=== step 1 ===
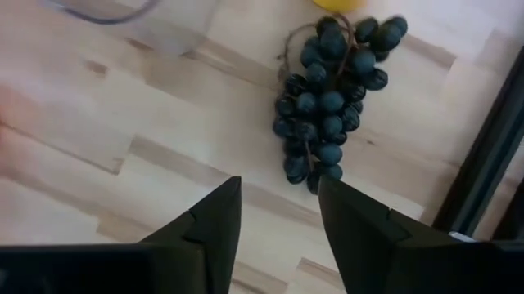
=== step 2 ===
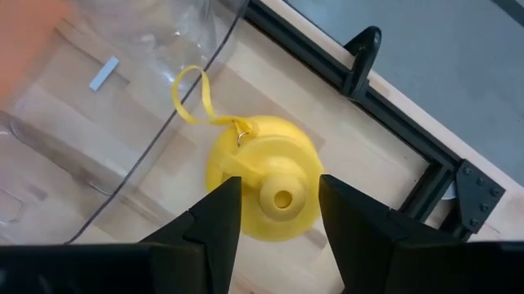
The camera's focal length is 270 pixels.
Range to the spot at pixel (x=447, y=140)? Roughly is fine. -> In camera coordinates, the spot at pixel (x=447, y=140) has a depth of 30 centimeters.
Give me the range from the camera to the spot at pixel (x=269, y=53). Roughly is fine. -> The spot at pixel (x=269, y=53) lies at roughly 29 centimeters from the camera.
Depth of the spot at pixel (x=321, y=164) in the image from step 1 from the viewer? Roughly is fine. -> The spot at pixel (x=321, y=164) in the image from step 1 has a depth from the camera of 21 centimeters.
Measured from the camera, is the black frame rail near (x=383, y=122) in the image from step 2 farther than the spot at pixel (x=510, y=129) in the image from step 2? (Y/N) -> N
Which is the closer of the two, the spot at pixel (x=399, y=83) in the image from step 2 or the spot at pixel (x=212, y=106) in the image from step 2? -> Measured from the camera, the closer of the spot at pixel (x=399, y=83) in the image from step 2 and the spot at pixel (x=212, y=106) in the image from step 2 is the spot at pixel (x=212, y=106) in the image from step 2.
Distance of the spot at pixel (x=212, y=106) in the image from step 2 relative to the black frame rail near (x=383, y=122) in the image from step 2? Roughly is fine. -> Going straight from the black frame rail near (x=383, y=122) in the image from step 2 to the spot at pixel (x=212, y=106) in the image from step 2 covers 19 centimeters.
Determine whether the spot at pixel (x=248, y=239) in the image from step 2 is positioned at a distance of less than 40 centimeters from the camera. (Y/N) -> Y
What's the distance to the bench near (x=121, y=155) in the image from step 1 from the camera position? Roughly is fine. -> Relative to the camera, the bench near (x=121, y=155) in the image from step 1 sits at a depth of 24 centimeters.
